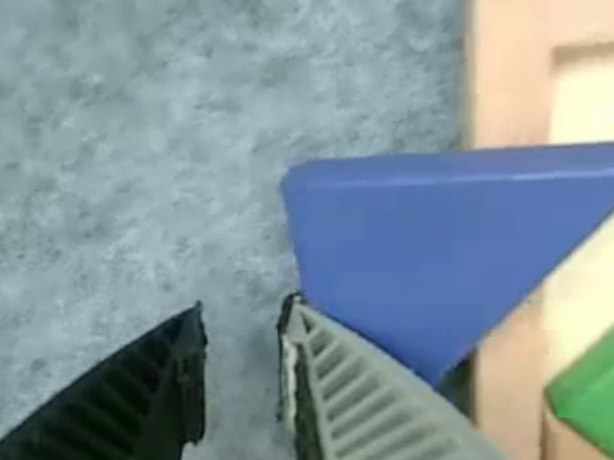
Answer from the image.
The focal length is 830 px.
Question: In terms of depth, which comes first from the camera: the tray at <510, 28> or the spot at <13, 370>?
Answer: Should be the tray at <510, 28>.

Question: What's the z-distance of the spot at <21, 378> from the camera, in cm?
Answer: 13.2 cm or so.

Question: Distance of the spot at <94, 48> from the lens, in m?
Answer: The depth is 0.113 m.

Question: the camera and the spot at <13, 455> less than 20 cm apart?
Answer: Yes

